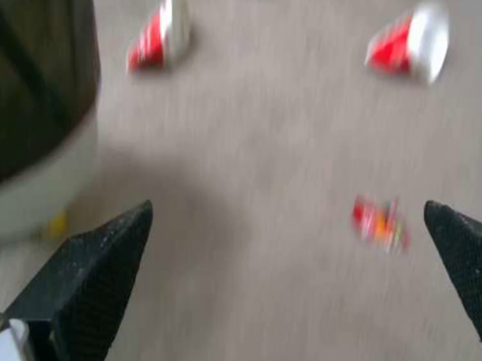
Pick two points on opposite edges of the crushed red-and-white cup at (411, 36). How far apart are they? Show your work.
Real size: about 10.4 cm
Edges: (383, 28), (447, 46)
Size in pixels = sqrt((447 - 383)^2 + (46 - 28)^2) = 66 px
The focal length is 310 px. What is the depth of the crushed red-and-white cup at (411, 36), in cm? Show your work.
Distance from the camera = focal length * real size / size in pixels = 310 * 10.4 / 66 = 48.8 cm
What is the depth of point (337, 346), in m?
0.306
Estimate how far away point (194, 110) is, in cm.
46.8
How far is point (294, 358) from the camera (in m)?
0.304
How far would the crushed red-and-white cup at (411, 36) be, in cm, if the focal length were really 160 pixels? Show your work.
Distance from the camera = focal length * real size / size in pixels = 160 * 10.4 / 66 = 25.2 cm
